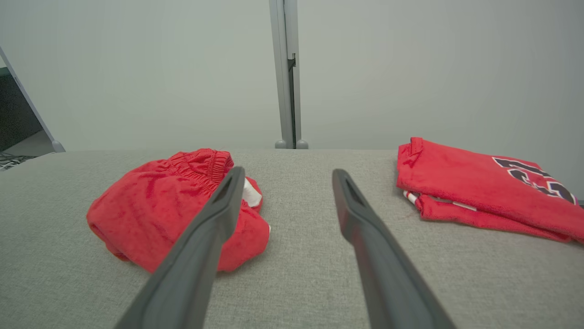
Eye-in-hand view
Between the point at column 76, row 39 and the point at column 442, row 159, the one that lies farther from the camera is the point at column 76, row 39.
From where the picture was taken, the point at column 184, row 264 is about 6 centimeters away.
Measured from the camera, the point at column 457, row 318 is 17 centimeters away.
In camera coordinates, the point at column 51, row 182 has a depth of 38 centimeters.
